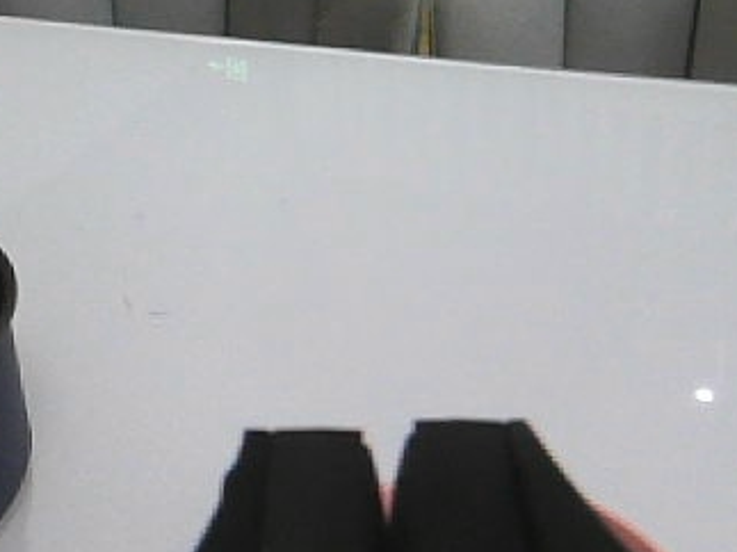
Question: Would you say the spot at <612, 252> or the spot at <373, 537> is farther from the camera?
Answer: That's the spot at <612, 252>.

Question: Would you say the spot at <509, 160> or the spot at <455, 354> is farther from the camera?
Answer: That's the spot at <509, 160>.

Question: So how far is the spot at <455, 354> from the spot at <612, 252>?
Answer: 12.6 cm

Question: How much distance separates the camera from the spot at <635, 341>?
Answer: I'd say 53.2 cm.

